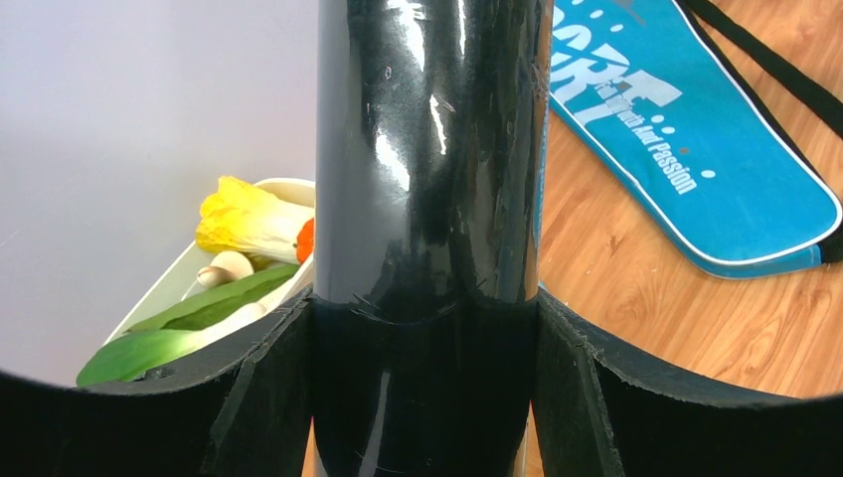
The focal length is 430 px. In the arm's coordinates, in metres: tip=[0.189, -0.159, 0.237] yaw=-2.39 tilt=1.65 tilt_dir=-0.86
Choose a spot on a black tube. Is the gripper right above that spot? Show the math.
Black tube: pixel (434, 64)
Where the gripper would land: (425, 293)
Gap right in the picture ≈ 0.040 m
Gap up in the picture ≈ 0.002 m
Picture right, in the arm's axes = (cos(yaw), sin(yaw)) = (cos(-2.39), sin(-2.39)) = (-0.731, -0.683)
Picture up, in the arm's axes = (-sin(yaw), cos(yaw)) = (0.683, -0.731)
Move = gap right × picture right + gap up × picture up = 0.040 × (-0.731, -0.683) + 0.002 × (0.683, -0.731) = (-0.028, -0.029) m
Goal = tip + move = (0.189, -0.159) + (-0.028, -0.029) = (0.161, -0.188) m
Length of the move = √((-0.028)² + (-0.029)²) = 0.040 m
Lined up (within 0.02 m)? 0.040 ≥ 0.02, so no
